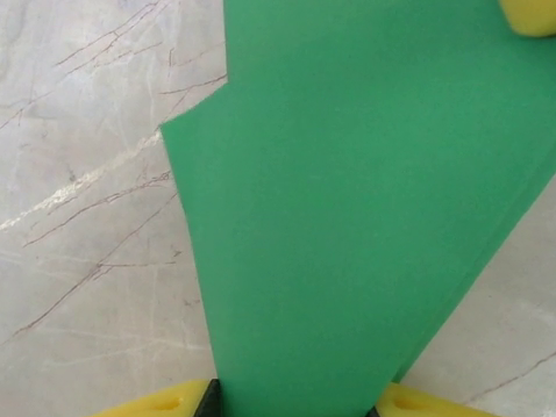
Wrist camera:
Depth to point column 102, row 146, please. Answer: approximately 11.7 cm
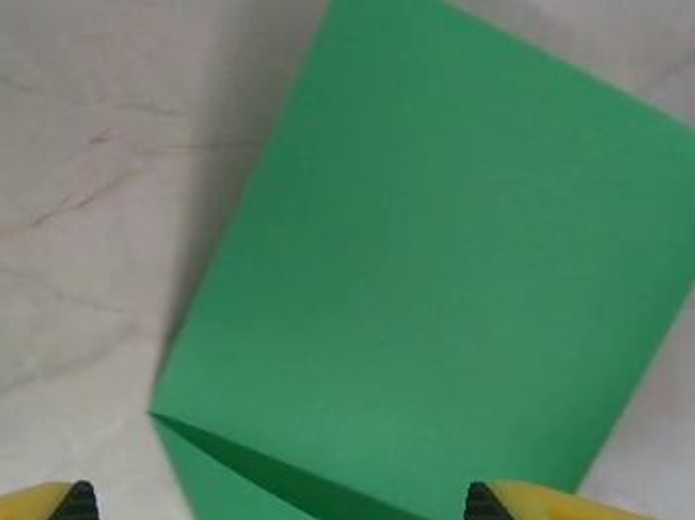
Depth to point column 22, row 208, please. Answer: approximately 13.0 cm
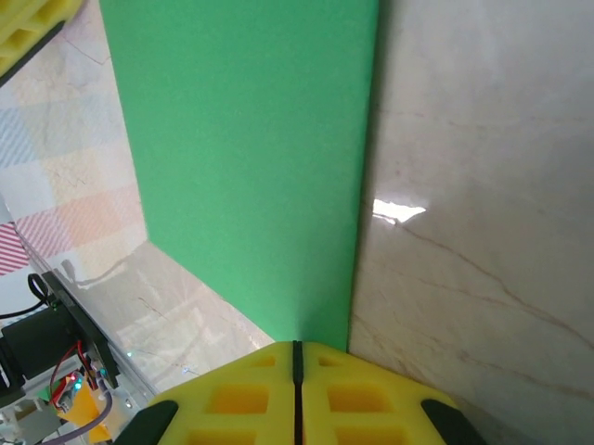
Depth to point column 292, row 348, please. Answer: approximately 8.4 cm
